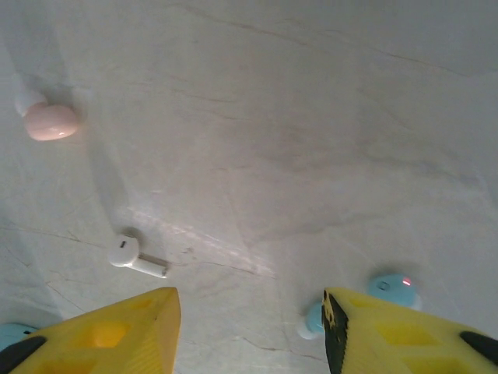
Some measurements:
Robot: what's my move to the pale pink earbud at <48, 121> in my own frame, on all axes?
Answer: 87 millimeters to the left, 40 millimeters up, 62 millimeters forward
Check the distance from my fingertips to the light blue earbud at <389, 290>.
Answer: about 85 millimeters
Quick one: is the white earbud at <136, 257> leftward of the tool tip?
Answer: yes
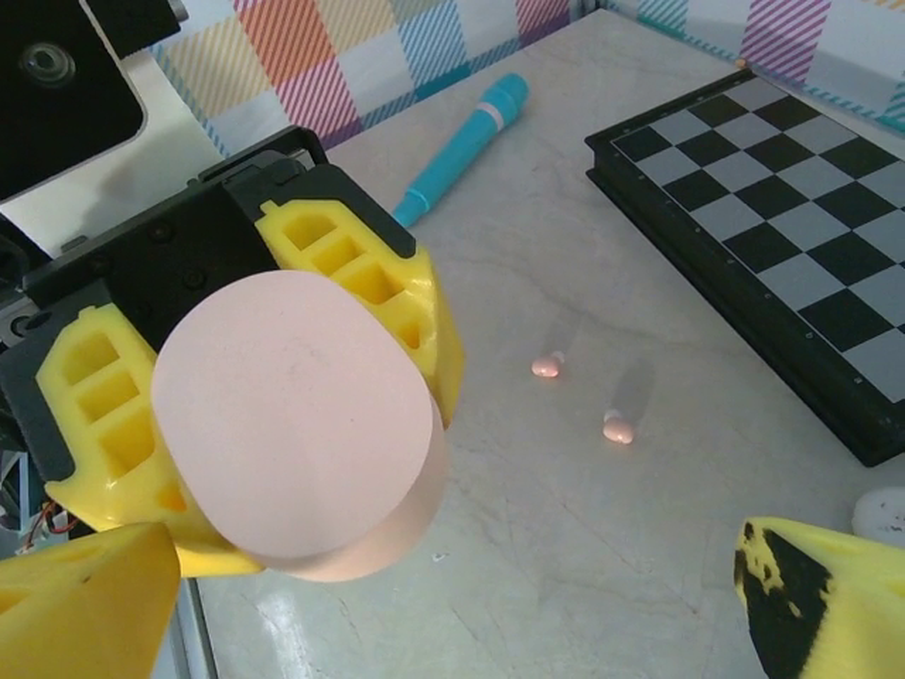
Robot: what's my move to the closed pink charging case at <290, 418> in my own frame, on all axes?
Answer: 26 millimeters to the left, 23 millimeters up, 5 millimeters forward
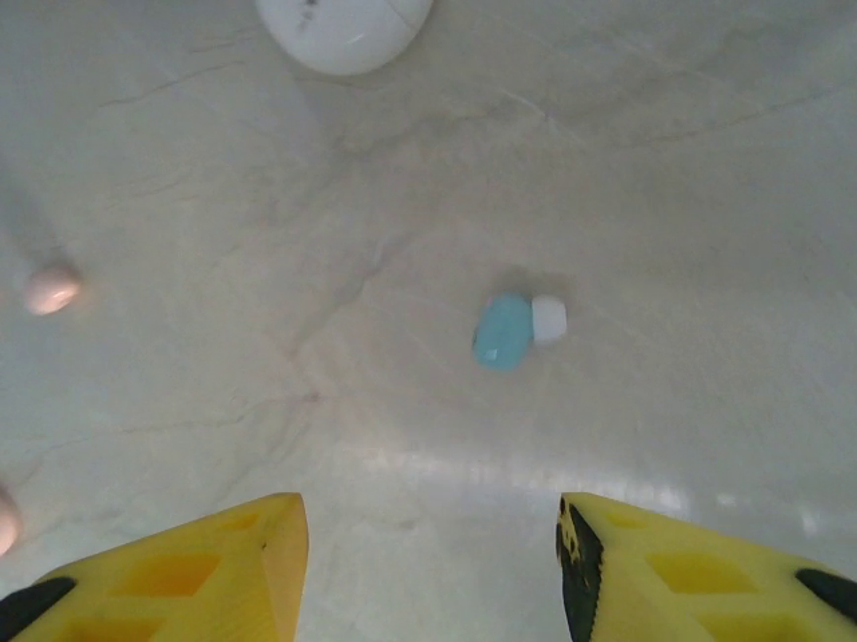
Robot: what's my move to the blue earbud at <516, 332> in my own frame, on all axes?
Answer: 23 millimeters to the right, 9 millimeters up, 55 millimeters forward
